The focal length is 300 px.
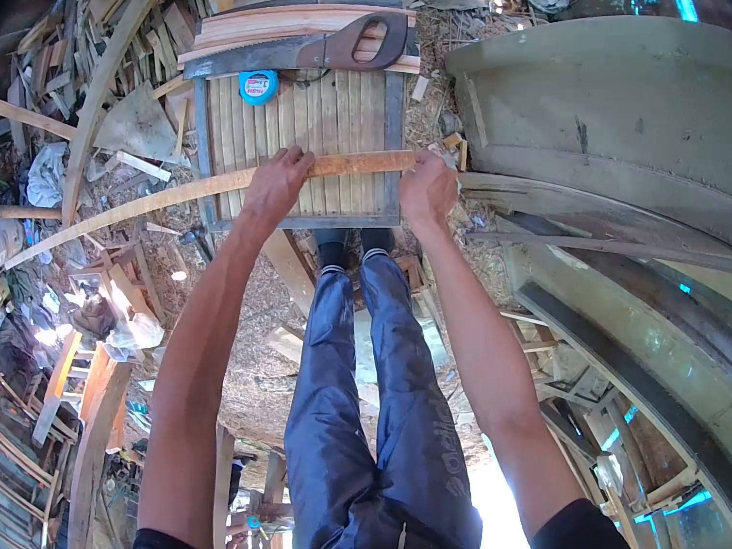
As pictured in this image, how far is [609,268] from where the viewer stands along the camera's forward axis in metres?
0.490

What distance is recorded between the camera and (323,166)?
0.417 meters

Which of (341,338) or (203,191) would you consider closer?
(203,191)

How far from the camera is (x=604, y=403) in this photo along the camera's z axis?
42.44 inches

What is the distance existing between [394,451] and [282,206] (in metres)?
0.409

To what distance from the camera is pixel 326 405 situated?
1.714 ft

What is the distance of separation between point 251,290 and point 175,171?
48.9cm

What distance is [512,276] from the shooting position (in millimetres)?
958

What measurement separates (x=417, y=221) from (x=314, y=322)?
45.6 centimetres

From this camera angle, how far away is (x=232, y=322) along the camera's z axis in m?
0.282

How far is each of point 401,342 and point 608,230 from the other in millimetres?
480

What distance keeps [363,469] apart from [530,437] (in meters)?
0.333

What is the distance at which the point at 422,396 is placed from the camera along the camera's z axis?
1.542ft

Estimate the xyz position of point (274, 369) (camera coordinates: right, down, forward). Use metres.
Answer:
(-0.392, 0.400, 1.180)

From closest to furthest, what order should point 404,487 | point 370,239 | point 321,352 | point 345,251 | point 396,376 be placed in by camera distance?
1. point 404,487
2. point 396,376
3. point 321,352
4. point 370,239
5. point 345,251

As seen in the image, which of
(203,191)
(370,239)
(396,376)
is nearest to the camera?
(203,191)

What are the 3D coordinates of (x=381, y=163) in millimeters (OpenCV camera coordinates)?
(22, -163, 417)

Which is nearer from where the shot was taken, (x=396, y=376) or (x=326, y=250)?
(x=396, y=376)

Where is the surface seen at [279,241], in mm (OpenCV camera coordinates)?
(-268, -102, 891)

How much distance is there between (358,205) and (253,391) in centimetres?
119.2

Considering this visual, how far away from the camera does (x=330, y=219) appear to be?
0.490 metres

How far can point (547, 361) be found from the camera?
0.966 m

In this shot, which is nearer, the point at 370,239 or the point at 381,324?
the point at 381,324
